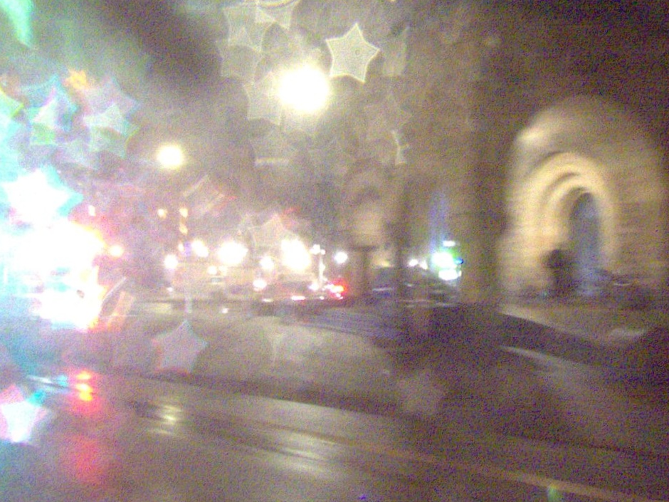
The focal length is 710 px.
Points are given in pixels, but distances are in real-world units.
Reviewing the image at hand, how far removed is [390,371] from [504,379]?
170cm

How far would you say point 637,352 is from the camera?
8741mm

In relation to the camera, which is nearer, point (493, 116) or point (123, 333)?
point (493, 116)

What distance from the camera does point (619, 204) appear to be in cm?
1800

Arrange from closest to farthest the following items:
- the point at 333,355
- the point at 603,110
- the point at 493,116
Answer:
the point at 333,355
the point at 493,116
the point at 603,110

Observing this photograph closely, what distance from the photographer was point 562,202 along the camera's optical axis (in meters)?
20.7

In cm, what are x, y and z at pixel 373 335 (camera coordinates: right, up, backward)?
(83, -175, -1509)

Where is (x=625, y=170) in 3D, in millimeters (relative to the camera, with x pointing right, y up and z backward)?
(7276, 1950, -17905)

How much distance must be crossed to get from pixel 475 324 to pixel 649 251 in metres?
5.80

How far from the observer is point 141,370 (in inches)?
453

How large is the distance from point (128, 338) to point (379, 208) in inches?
311

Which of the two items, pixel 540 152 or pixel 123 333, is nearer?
pixel 123 333

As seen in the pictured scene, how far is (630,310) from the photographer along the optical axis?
16.3 m

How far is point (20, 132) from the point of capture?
21.6m

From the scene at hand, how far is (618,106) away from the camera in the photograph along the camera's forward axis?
1635 centimetres

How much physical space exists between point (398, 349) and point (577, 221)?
34.4 ft

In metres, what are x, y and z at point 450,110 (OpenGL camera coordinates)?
(2.51, 2.93, -15.37)

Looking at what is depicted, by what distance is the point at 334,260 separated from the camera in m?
72.5

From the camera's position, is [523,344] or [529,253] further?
[529,253]

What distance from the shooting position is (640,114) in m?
16.4

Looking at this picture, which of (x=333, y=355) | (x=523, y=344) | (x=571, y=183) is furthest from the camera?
(x=571, y=183)

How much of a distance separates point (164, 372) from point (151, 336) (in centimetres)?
548

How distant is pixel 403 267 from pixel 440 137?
3.40m
